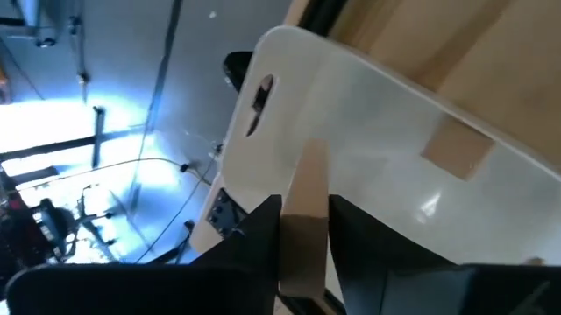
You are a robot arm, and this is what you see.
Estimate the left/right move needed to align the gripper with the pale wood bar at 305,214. 0.003 meters left
